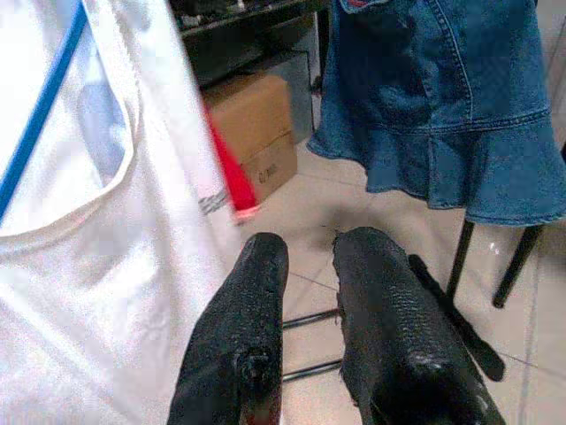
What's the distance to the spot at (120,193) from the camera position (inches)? 9.2 in
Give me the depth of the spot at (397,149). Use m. 0.576 m
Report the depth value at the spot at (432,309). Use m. 0.063 m
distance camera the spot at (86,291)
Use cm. 22.4 cm
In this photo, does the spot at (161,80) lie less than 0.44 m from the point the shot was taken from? yes
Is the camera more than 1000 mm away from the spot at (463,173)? no
